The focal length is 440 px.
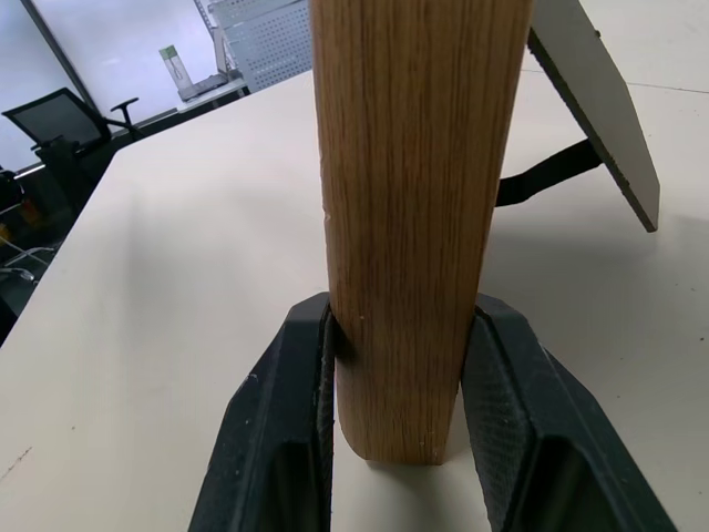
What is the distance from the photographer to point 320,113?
67 mm

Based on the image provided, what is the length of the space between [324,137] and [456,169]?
21 millimetres

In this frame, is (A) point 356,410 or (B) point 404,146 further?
(A) point 356,410

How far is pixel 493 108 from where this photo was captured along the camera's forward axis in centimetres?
6.3

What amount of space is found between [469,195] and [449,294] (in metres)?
0.018

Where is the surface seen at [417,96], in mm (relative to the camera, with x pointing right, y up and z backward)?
(10, 24, -62)

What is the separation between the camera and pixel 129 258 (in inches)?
12.01

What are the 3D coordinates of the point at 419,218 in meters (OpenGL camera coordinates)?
(0.011, 0.007, -0.070)

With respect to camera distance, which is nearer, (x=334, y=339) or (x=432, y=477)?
(x=334, y=339)

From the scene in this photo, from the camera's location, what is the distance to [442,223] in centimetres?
7.0

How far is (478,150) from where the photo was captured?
0.065m

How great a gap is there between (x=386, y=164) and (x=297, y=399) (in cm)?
3.7

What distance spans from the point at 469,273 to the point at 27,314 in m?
0.318

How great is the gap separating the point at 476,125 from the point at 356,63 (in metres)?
0.020

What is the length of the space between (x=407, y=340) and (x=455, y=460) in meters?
0.051

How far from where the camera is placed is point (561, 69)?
88mm

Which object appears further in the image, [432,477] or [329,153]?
[432,477]

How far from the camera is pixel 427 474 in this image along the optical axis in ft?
0.372

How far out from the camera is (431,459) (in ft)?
0.345

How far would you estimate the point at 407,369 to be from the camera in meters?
0.087

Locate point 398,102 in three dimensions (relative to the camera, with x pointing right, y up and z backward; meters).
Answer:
(0.007, 0.023, -0.063)
